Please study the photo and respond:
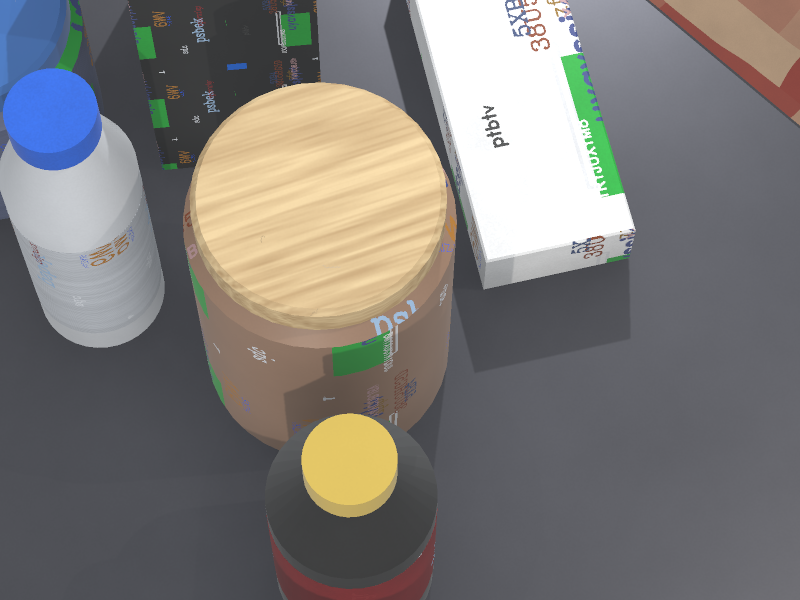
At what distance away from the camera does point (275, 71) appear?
2.804 ft

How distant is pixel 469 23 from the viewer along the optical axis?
3.000 ft

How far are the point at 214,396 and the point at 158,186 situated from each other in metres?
0.088

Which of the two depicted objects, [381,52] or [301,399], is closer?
[301,399]

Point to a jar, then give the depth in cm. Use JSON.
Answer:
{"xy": [321, 260], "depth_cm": 75.6}

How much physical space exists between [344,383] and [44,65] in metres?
0.155

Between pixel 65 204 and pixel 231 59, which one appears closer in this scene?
pixel 65 204

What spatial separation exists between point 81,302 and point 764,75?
0.874m

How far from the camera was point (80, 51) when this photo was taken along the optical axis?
0.857 metres

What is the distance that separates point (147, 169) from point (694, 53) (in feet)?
0.715

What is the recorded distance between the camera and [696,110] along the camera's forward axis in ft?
3.056

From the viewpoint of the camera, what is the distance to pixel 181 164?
0.917 m

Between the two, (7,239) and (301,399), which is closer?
(301,399)

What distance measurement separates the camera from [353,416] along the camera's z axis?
29.68 inches

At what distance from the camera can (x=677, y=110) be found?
931 mm

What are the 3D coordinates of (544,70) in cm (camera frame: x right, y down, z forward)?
(5.5, -8.7, 90.7)

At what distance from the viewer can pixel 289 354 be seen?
2.540ft

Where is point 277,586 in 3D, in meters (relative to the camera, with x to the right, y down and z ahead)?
(-0.044, 0.102, 0.860)
